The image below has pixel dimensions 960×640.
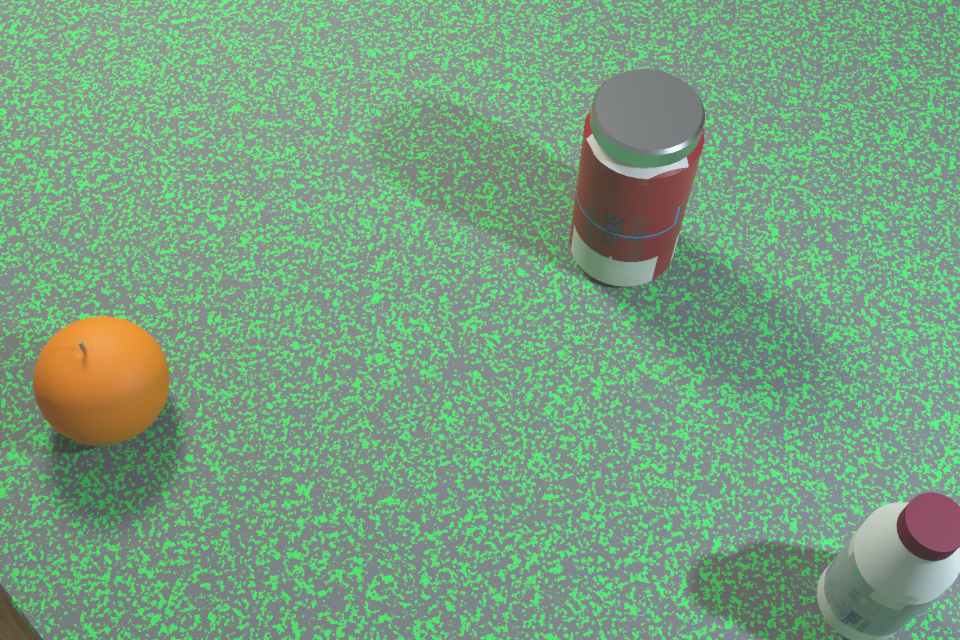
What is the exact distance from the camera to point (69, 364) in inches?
25.18

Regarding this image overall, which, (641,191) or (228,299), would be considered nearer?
(641,191)

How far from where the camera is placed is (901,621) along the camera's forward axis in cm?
59.6

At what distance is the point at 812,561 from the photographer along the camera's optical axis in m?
0.656

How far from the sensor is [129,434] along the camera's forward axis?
2.168 ft

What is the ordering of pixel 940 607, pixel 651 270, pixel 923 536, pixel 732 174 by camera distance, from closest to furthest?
pixel 923 536 → pixel 940 607 → pixel 651 270 → pixel 732 174

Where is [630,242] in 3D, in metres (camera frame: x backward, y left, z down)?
(-0.703, -0.094, -0.048)

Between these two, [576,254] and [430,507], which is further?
[576,254]

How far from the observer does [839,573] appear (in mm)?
606

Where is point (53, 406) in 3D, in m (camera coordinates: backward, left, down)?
(-0.641, 0.242, 0.049)

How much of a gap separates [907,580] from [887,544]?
20 mm

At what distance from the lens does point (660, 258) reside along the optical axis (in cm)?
72.9

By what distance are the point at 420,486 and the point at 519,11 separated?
1.327 ft

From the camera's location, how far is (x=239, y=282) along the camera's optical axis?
75.2 centimetres

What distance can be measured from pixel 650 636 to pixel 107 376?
13.35 inches

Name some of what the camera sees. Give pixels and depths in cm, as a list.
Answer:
- jar [635, 175]: 64.8 cm

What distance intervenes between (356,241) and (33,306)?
0.215 meters

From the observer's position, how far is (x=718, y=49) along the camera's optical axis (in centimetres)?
86.5
